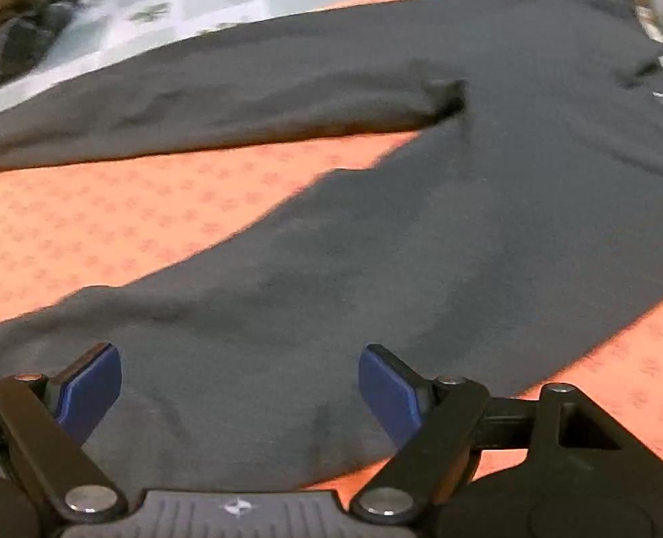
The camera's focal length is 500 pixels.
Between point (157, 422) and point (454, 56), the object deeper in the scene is point (454, 56).
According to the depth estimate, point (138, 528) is 0.050 m from the camera.
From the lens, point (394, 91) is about 0.337 m away.
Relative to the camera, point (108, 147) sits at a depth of 0.382 m.
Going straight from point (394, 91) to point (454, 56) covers 0.052 m.
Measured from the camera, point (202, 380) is 0.257 m away.
